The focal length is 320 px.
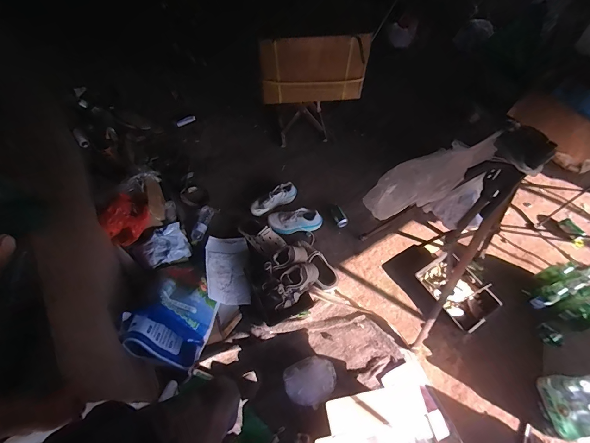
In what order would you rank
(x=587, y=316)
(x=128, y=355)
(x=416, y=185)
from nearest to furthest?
1. (x=416, y=185)
2. (x=128, y=355)
3. (x=587, y=316)

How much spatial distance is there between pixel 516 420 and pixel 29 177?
204.2 centimetres

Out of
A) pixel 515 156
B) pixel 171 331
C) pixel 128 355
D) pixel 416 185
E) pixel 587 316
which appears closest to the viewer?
pixel 515 156

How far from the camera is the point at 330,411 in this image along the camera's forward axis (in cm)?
107.0

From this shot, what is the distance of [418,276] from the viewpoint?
148.8 cm

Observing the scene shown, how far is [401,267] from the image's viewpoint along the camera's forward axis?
1.562m

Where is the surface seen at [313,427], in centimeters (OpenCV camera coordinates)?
(7.0, 76.5, 119.8)

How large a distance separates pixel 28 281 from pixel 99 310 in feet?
1.078

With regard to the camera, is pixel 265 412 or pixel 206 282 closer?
pixel 265 412

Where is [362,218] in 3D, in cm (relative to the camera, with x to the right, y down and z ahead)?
(34.5, -1.5, 164.4)

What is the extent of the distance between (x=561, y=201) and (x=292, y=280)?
4.779 feet

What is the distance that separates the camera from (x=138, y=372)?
3.395 ft

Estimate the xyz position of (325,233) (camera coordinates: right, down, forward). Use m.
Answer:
(0.156, 0.061, 1.664)

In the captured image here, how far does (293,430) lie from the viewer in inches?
47.58

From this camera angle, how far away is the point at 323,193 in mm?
1765

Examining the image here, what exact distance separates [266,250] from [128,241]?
0.638 metres

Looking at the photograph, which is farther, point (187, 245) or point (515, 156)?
point (187, 245)

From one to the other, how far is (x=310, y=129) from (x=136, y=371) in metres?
1.416

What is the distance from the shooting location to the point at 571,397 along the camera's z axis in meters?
1.106

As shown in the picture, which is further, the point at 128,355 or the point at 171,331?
the point at 171,331

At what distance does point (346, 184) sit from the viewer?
68.99 inches

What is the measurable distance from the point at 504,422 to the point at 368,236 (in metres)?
0.905

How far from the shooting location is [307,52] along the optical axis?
1371 mm
